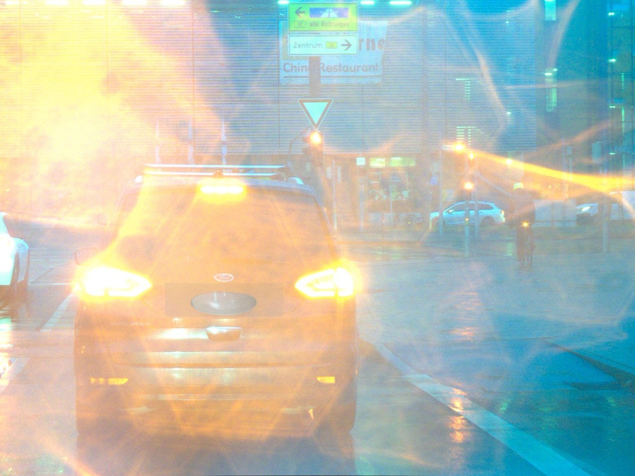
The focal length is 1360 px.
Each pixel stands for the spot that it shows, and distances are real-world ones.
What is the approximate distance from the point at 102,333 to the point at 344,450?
63.4 inches

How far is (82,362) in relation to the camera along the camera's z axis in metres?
8.09

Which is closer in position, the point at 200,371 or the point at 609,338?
the point at 200,371

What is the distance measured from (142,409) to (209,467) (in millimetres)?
521

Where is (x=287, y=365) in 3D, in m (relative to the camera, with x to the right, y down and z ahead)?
(-0.18, 0.75, 8.11)

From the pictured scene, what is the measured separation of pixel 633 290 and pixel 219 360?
43.9ft

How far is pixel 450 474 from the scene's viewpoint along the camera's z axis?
26.2ft

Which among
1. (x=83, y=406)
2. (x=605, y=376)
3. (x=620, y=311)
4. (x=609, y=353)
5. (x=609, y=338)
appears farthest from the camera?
(x=620, y=311)

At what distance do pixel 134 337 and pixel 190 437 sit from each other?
677 mm

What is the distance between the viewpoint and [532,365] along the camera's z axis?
43.8 ft

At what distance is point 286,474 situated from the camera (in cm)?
803

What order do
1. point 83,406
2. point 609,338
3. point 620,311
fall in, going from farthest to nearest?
1. point 620,311
2. point 609,338
3. point 83,406

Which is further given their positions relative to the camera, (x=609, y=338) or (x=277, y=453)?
(x=609, y=338)

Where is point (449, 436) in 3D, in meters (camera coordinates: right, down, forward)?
(0.79, 1.18, 8.14)

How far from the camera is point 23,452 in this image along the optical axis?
316 inches

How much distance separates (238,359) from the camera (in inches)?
318

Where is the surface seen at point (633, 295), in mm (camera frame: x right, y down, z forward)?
(4545, 818, 19594)

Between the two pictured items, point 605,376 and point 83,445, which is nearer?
point 83,445

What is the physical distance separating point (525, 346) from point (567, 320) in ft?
7.11

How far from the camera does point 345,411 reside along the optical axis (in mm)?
8235

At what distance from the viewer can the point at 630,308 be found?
17.5 meters

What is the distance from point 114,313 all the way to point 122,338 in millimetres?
160

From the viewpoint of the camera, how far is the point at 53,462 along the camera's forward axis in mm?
7988
